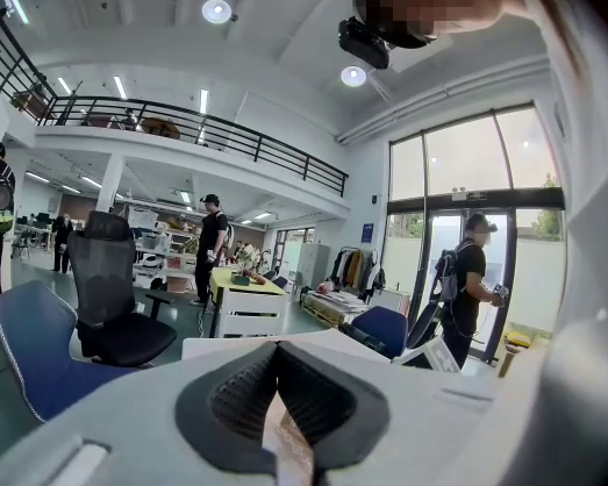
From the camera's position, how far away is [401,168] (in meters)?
3.915

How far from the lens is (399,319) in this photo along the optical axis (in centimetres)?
110.3

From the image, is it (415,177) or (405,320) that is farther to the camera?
(415,177)

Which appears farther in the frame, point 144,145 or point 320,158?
point 320,158

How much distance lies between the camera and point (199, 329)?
174.2 centimetres

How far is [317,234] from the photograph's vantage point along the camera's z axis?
18.644 ft

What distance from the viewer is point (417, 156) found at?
11.768 ft

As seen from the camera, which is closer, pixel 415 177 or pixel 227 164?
pixel 227 164

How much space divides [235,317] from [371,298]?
10.378 feet

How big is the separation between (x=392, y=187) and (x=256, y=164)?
3.174 metres

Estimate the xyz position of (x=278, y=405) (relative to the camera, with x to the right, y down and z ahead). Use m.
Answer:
(-0.045, 0.363, 0.297)

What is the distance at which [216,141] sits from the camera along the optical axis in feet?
11.054

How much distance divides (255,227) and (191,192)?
3140 mm

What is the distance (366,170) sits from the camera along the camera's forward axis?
4456 mm

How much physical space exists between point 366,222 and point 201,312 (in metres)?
3.942

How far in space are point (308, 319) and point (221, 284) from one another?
7.092 ft

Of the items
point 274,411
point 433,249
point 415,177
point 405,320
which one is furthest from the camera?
point 415,177

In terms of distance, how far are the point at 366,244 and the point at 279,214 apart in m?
3.198

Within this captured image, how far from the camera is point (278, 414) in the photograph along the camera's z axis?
26.9 cm

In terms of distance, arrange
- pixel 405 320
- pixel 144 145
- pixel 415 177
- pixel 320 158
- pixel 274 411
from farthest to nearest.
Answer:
pixel 320 158
pixel 415 177
pixel 144 145
pixel 405 320
pixel 274 411

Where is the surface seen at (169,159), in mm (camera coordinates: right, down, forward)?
(-2335, -1552, 2430)

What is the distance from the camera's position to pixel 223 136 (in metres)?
3.167

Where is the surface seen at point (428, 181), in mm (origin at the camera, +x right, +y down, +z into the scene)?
(2641, -1303, 3320)
